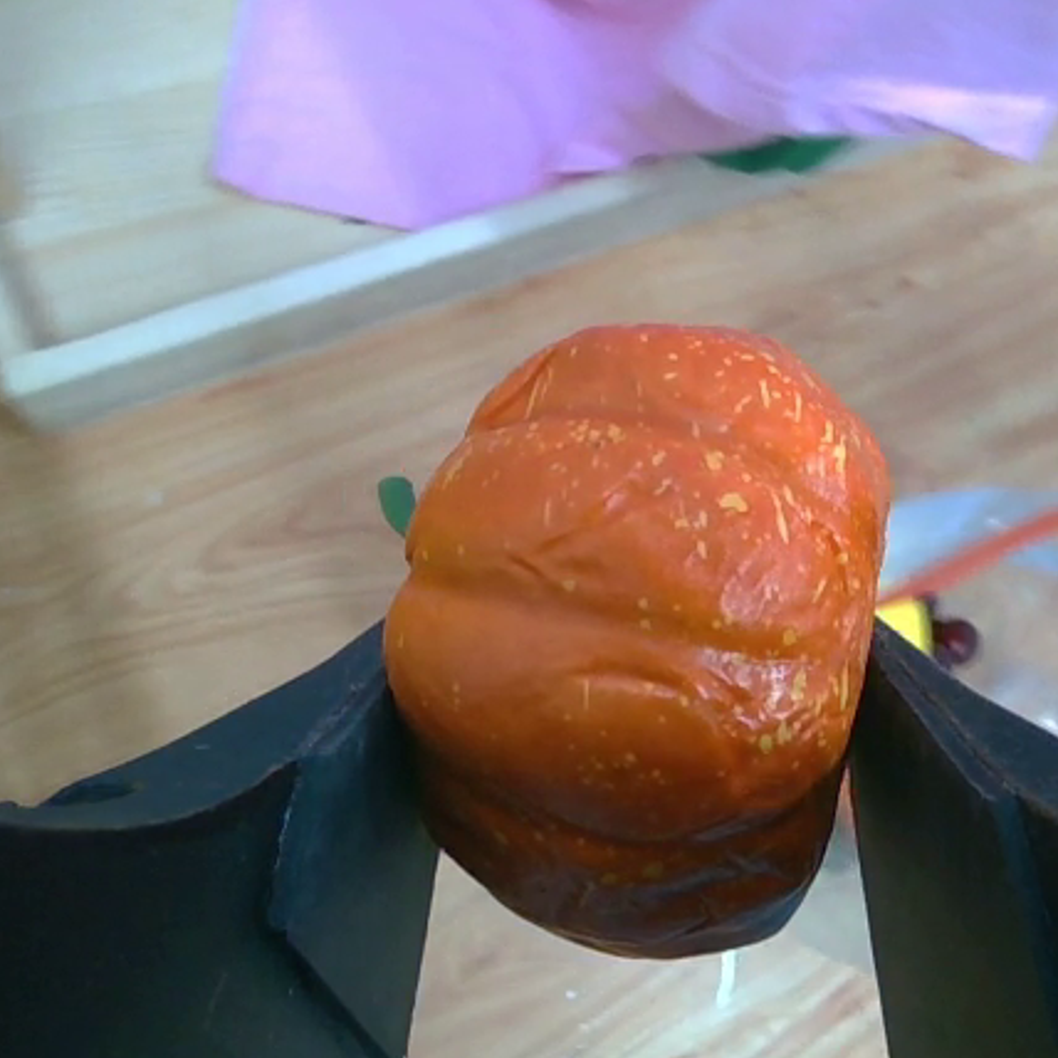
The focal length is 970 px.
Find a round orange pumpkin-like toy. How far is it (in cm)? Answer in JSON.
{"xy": [639, 616], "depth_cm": 9.7}
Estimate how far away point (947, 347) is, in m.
0.569
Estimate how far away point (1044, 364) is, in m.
0.593
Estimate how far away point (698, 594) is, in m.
0.096
